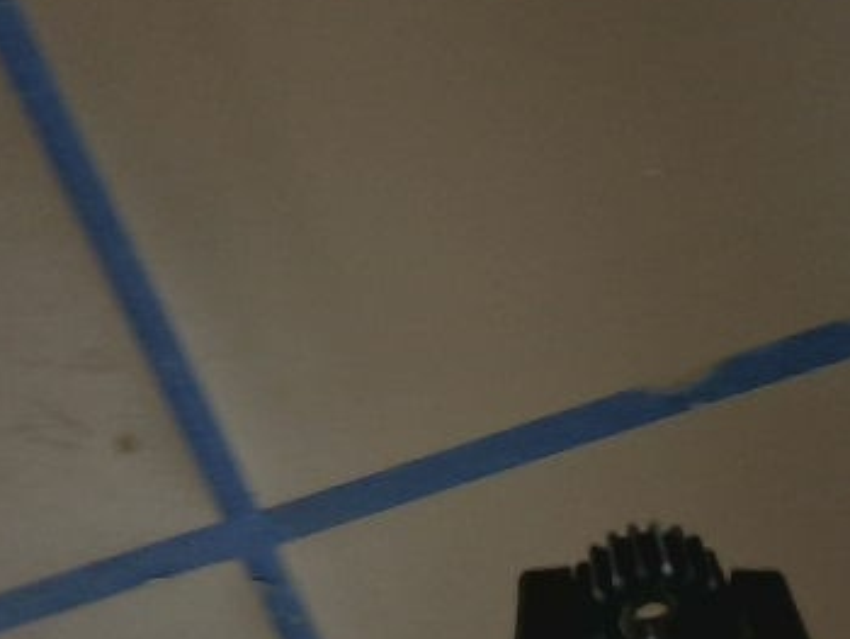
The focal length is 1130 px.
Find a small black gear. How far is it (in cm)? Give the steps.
Location: (652, 589)
Edge pixels: (584, 620), (730, 607)
Apparent size = √((730 - 584)² + (620 - 607)²) = 147 px
Real size ≈ 1.8 cm
Distance from the camera = focal length × real size / apparent size = 1130 × 1.8 / 147 = 13.8 cm
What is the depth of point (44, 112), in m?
0.261
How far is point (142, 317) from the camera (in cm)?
27.2
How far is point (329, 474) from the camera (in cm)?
28.0
